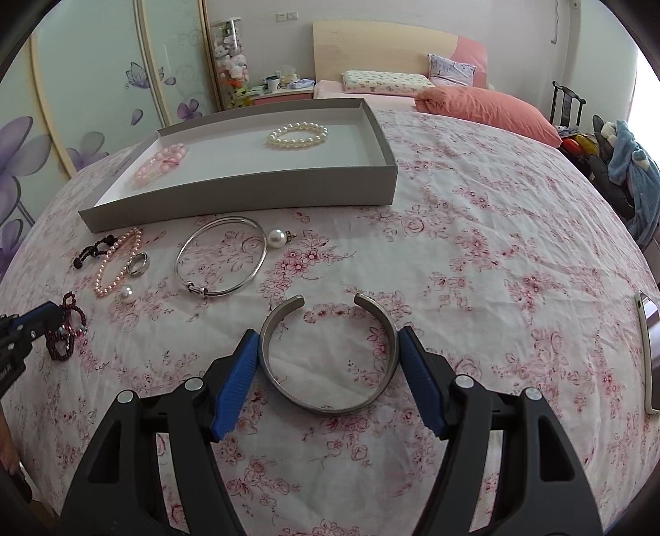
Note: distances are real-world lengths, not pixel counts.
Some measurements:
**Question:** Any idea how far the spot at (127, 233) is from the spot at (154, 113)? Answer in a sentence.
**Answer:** The distance of the spot at (127, 233) from the spot at (154, 113) is about 149.2 cm.

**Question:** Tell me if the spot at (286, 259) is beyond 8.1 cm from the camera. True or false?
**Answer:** true

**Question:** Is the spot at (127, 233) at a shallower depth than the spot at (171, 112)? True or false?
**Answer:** true

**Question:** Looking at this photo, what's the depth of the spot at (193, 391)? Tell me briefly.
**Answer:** The depth of the spot at (193, 391) is 6.7 cm.

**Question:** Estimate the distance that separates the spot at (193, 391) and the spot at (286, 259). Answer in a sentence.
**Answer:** In the real scene, the spot at (193, 391) and the spot at (286, 259) are separated by 10.3 cm, point to point.

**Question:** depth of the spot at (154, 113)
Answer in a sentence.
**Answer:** Along the camera's viewing axis, the spot at (154, 113) is 103.0 cm out.

